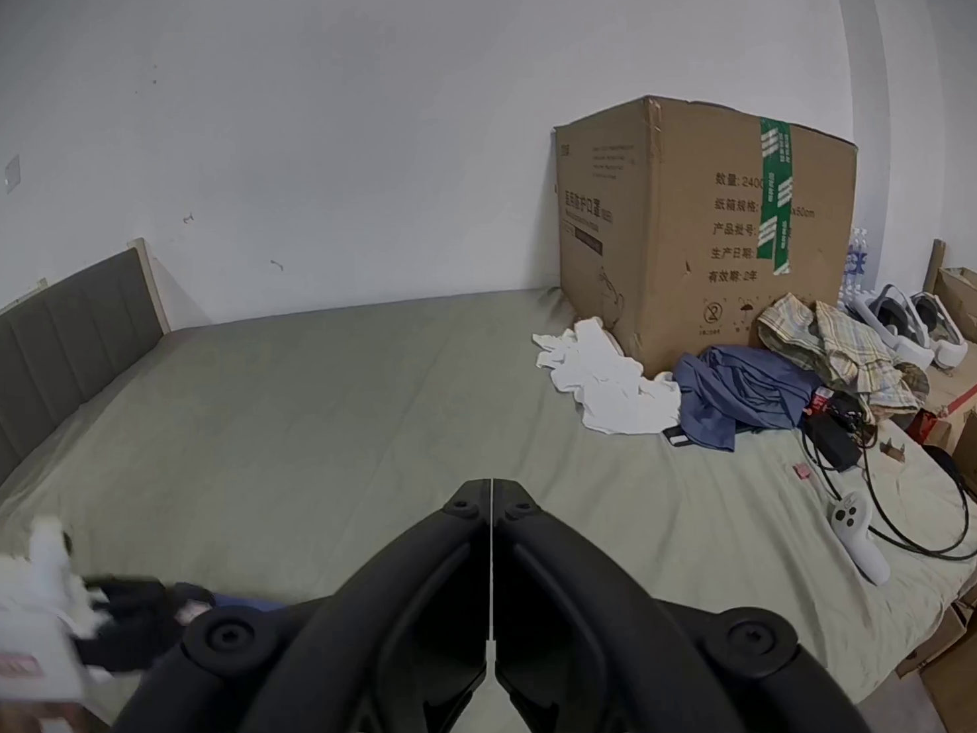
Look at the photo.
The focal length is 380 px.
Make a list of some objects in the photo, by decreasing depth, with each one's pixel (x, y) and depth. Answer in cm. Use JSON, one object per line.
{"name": "white cloth", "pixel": [613, 393], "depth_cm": 57.6}
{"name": "large cardboard box", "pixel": [681, 222], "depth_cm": 52.7}
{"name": "blue cloth", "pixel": [726, 390], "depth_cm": 52.0}

